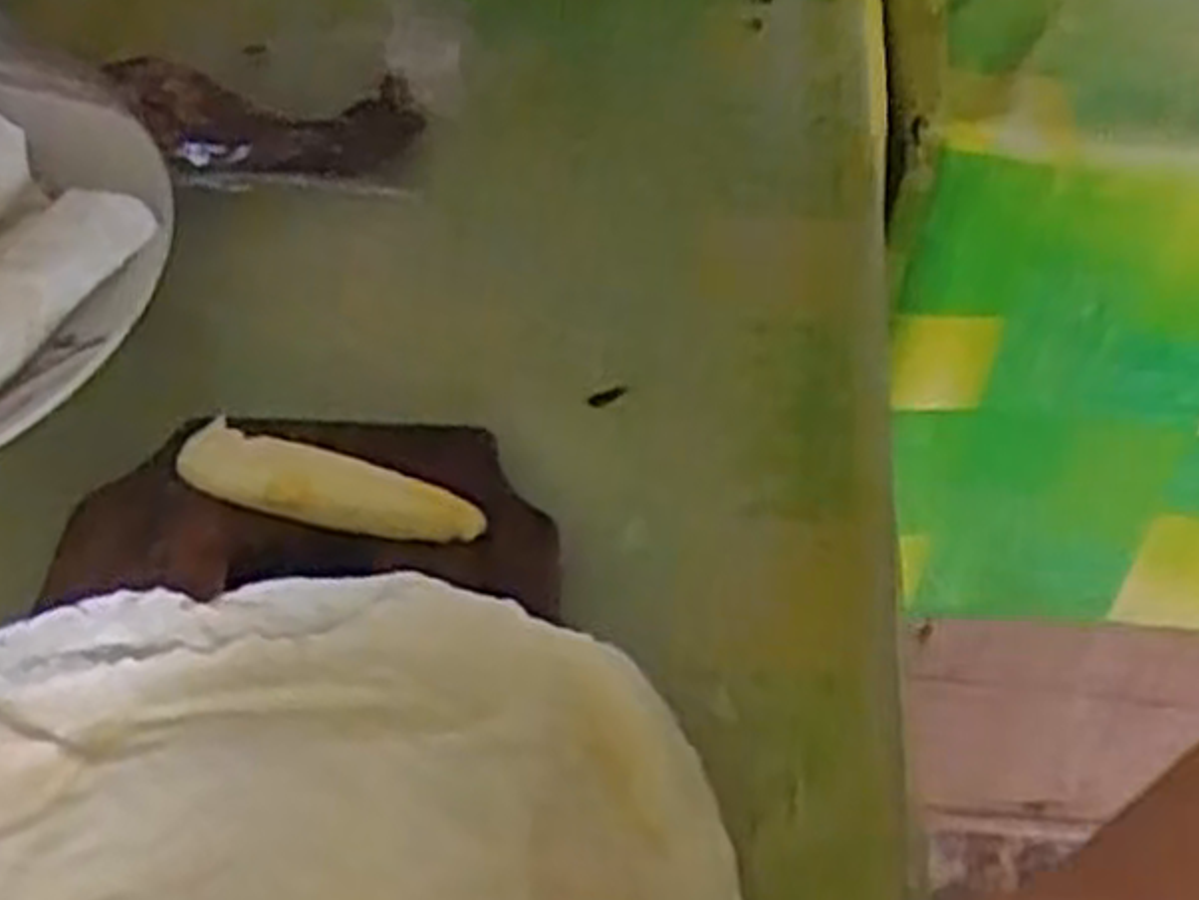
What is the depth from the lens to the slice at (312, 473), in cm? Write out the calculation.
Opposite edges: (180, 447), (481, 536)
Real size across the line of sight ≈ 8.7 cm
Size in pixels = sqrt((481 - 180)^2 + (536 - 447)^2) = 314 px
Focal length ≈ 1530 px
Depth = focal length * real size / size in pixels = 1530 * 8.7 / 314 = 42.4 cm
